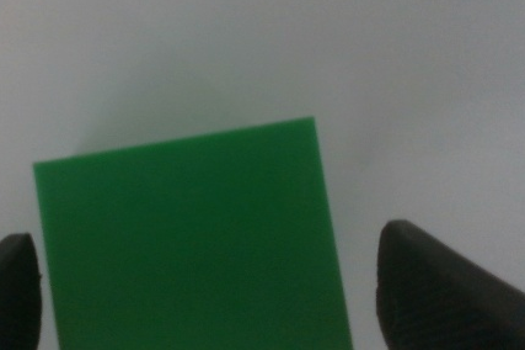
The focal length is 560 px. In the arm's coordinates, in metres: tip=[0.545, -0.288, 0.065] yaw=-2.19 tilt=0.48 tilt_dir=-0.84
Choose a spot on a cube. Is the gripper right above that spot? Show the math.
Cube: pixel (189, 239)
Going straight down, the gripper lands at: (219, 265)
Error right in the image ≈ -0.007 m
Error up in the image ≈ 0.007 m
Image right, in the arm's axes = (cos(yaw), sin(yaw)) = (cos(-2.19), sin(-2.19)) = (-0.580, -0.814)
Image up, in the arm's axes = (-sin(yaw), cos(yaw)) = (0.814, -0.580)
Move = error right × image right + error up × image up = -0.007 × (-0.580, -0.814) + 0.007 × (0.814, -0.580) = (0.010, 0.002) m
New position = tip + move = (0.545, -0.288) + (0.010, 0.002) = (0.555, -0.286) m
Length of the move = √(0.010² + 0.002²) = 0.010 m
Lined up (within 0.02 m)? 0.010 < 0.02, so yes
